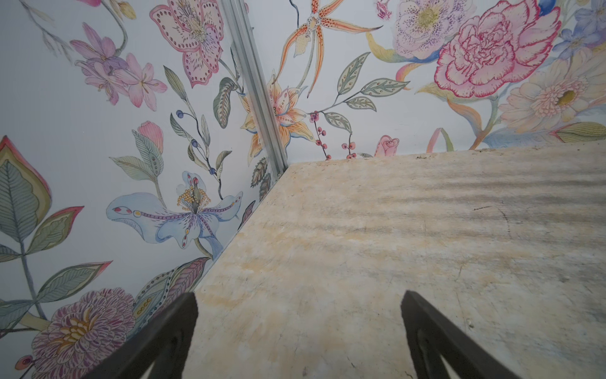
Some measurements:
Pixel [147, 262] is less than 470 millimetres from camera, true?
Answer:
yes
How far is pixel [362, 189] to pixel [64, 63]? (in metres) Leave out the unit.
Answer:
0.418
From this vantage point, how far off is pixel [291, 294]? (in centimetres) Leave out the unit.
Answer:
24.2
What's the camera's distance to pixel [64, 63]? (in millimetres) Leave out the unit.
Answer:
225
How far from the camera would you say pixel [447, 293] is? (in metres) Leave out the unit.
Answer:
0.202
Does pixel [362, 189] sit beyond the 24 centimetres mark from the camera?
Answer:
yes
